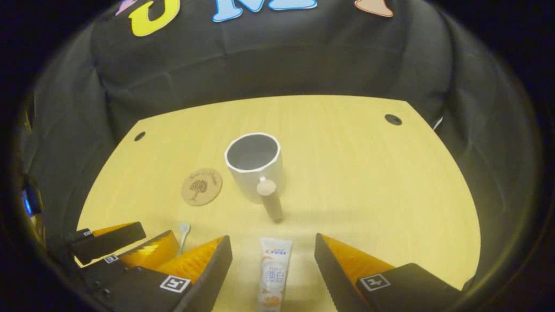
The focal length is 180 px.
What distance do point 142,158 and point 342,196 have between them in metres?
0.527

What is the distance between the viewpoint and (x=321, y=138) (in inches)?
15.53

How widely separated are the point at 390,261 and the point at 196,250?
25.9cm

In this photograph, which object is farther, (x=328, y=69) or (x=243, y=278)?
(x=328, y=69)

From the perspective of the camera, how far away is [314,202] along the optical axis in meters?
0.266

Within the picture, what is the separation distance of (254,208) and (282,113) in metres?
0.335

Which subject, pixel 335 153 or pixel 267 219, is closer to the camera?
pixel 267 219

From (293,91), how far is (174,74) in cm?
53.7

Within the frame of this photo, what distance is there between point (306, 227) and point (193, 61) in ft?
2.515

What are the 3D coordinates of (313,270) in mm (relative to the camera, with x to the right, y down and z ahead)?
(49, 173, 181)

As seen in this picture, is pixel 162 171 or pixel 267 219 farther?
pixel 162 171

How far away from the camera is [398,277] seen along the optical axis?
5.1 cm

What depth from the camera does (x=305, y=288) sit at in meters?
0.162

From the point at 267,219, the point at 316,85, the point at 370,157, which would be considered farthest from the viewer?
the point at 316,85

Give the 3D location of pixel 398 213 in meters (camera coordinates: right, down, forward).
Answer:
(0.208, 0.106, 0.226)

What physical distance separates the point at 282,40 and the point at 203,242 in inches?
27.37

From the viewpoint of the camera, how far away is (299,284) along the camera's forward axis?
6.55 inches

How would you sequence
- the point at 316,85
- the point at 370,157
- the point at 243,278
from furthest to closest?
the point at 316,85 → the point at 370,157 → the point at 243,278

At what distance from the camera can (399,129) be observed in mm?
402

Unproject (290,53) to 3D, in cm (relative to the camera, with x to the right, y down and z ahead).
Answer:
(5.0, -42.9, 53.1)

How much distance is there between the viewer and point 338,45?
47.8cm

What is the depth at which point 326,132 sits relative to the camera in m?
0.411

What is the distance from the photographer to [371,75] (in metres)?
0.548
